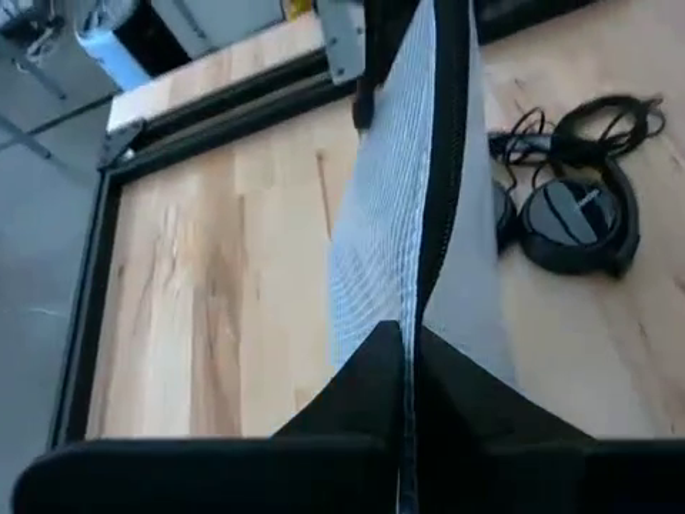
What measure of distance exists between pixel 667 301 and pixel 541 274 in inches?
3.18

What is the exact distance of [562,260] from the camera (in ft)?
1.042

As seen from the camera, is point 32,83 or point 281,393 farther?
point 32,83

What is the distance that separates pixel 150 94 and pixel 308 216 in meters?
0.344

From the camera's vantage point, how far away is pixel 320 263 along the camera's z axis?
40.6 centimetres

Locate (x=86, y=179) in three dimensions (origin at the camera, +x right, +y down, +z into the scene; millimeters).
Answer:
(-1320, -401, 2428)

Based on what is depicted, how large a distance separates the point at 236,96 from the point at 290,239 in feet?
0.705

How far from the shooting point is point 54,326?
1.981 meters

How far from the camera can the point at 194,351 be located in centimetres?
40.7

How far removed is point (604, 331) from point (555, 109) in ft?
0.676

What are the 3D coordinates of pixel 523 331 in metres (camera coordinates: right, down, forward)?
(0.127, 0.053, 0.320)

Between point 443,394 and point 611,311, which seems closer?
point 443,394

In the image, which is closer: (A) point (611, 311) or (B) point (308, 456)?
(B) point (308, 456)

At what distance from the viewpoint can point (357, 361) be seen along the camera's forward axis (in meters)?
0.081

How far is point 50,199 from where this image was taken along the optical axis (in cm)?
245.1

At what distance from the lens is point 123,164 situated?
1.802 ft

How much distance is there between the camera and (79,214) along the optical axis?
7.554ft

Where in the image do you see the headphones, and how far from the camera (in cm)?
[578, 222], 31.8 cm
